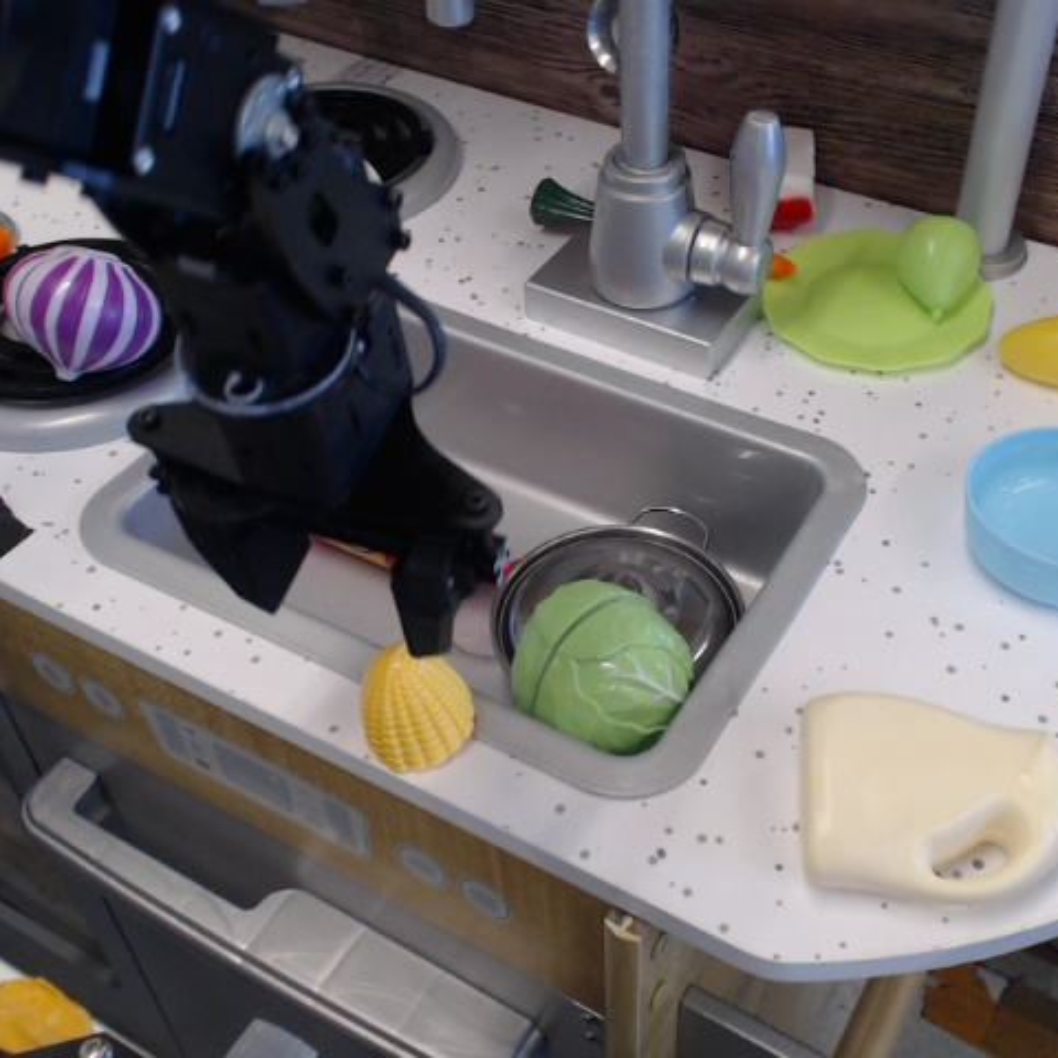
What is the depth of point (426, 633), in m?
0.364
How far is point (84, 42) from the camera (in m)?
0.203
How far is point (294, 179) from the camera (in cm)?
25.3
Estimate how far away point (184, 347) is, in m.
0.302
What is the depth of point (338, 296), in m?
0.282
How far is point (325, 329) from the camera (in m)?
0.297
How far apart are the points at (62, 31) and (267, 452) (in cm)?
13.4
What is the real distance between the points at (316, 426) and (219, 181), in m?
0.080
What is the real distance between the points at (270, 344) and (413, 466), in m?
0.063
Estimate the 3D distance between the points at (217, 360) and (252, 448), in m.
0.031
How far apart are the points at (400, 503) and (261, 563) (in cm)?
7.1
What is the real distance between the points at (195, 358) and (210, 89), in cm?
8.4
